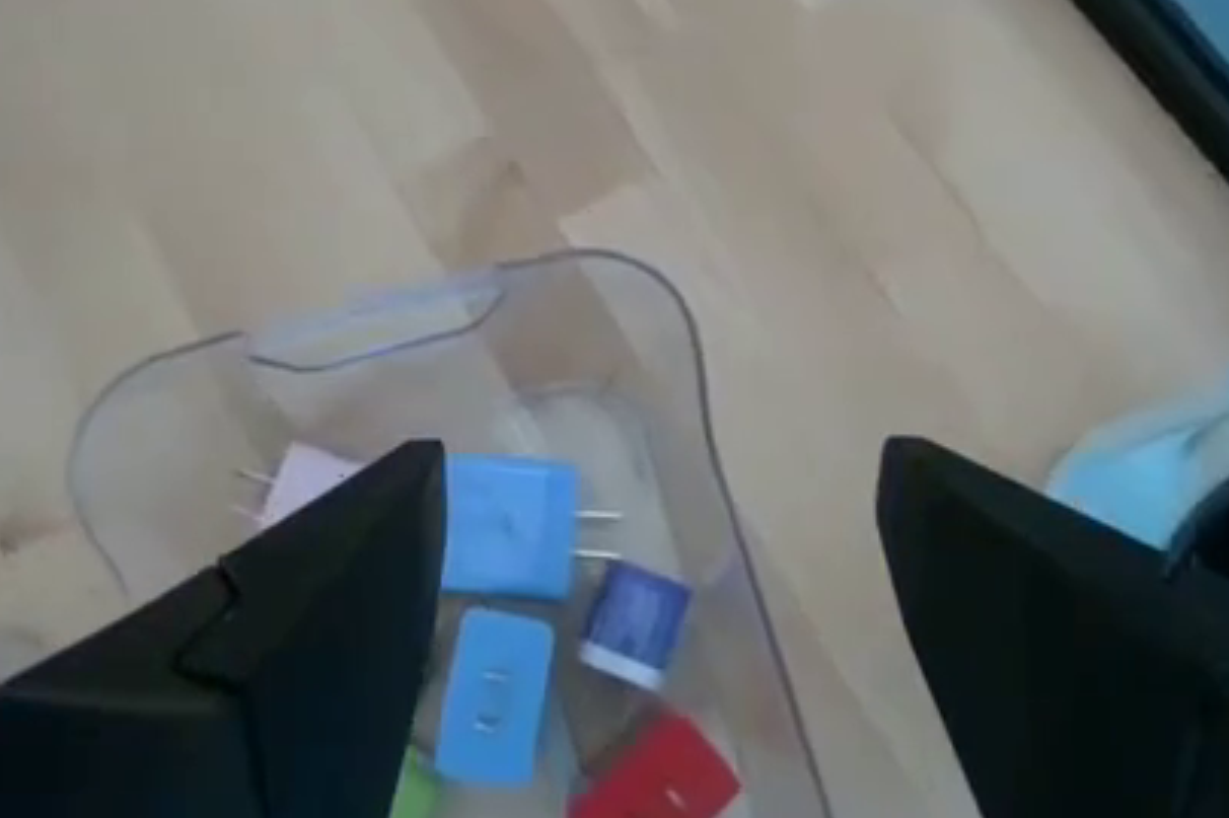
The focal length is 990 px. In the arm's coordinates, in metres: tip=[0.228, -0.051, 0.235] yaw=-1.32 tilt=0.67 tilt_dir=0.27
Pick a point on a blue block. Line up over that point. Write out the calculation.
Blue block: pixel (503, 655)
Going straight down, the gripper lands at: (623, 578)
Gap right in the image ≈ -0.036 m
Gap up in the image ≈ -0.023 m
Image right, in the arm's axes = (cos(yaw), sin(yaw)) = (cos(-1.32), sin(-1.32)) = (0.248, -0.969)
Image up, in the arm's axes = (-sin(yaw), cos(yaw)) = (0.969, 0.248)
Move = gap right × image right + gap up × image up = -0.036 × (0.248, -0.969) + (-0.023) × (0.969, 0.248) = (-0.031, 0.029) m
Target = tip + move = (0.228, -0.051) + (-0.031, 0.029) = (0.197, -0.022) m
Length of the move = √((-0.031)² + 0.029²) = 0.042 m
Lined up to begin with (within 0.02 m)? 0.042 ≥ 0.02, so no
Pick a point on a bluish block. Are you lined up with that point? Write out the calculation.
Bluish block: pixel (509, 491)
Going straight down, the gripper lands at: (623, 578)
Gap right in the image ≈ -0.038 m
Gap up in the image ≈ 0.028 m
Image right, in the arm's axes = (cos(yaw), sin(yaw)) = (cos(-1.32), sin(-1.32)) = (0.248, -0.969)
Image up, in the arm's axes = (-sin(yaw), cos(yaw)) = (0.969, 0.248)
Move = gap right × image right + gap up × image up = -0.038 × (0.248, -0.969) + 0.028 × (0.969, 0.248) = (0.018, 0.044) m
Target = tip + move = (0.228, -0.051) + (0.018, 0.044) = (0.246, -0.007) m
Length of the move = √(0.018² + 0.044²) = 0.048 m
Lined up (within 0.02 m)? 0.048 ≥ 0.02, so no
